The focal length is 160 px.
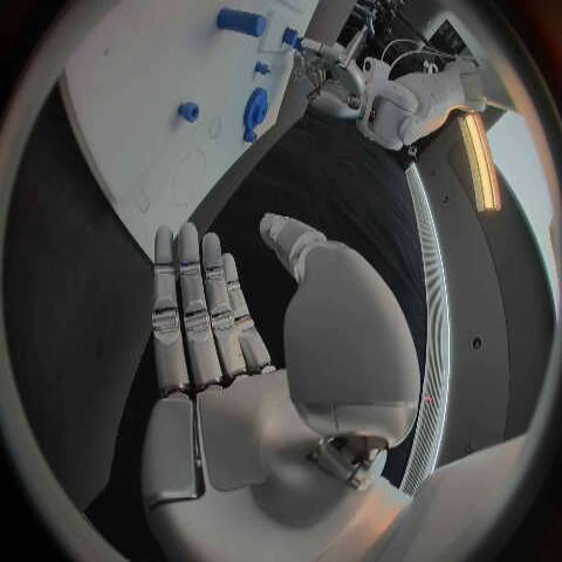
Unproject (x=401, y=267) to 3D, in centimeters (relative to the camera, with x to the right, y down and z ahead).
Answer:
(108.1, -9.4, 112.2)

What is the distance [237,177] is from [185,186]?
7.69 inches

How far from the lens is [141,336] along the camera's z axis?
0.201 meters

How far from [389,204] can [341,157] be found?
0.636 m

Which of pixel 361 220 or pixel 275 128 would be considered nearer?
pixel 275 128

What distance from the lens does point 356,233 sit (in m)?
0.982

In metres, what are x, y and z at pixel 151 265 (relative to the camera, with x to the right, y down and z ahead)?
(-0.172, -0.018, 0.179)

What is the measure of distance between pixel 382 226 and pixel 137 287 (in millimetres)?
1497

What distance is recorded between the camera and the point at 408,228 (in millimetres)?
1352

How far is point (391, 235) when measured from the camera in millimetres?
1164

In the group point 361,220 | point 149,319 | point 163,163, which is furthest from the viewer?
point 361,220

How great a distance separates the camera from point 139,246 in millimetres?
144

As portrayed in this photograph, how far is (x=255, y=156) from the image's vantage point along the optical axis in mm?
376

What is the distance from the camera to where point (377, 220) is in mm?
1121

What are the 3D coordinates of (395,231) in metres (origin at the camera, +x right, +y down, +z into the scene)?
(1.110, -0.372, 1.208)

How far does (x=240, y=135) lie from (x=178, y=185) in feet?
0.480

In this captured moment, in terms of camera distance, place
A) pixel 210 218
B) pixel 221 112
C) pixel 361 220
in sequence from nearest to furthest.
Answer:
1. pixel 221 112
2. pixel 210 218
3. pixel 361 220

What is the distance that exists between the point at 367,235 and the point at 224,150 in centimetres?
110.4

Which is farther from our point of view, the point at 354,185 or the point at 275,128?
the point at 354,185

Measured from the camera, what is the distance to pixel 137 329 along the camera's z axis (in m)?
0.187

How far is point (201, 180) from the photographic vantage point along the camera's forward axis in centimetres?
19.9

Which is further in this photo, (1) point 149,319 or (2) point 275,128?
(2) point 275,128

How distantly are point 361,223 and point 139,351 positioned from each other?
4.157 ft
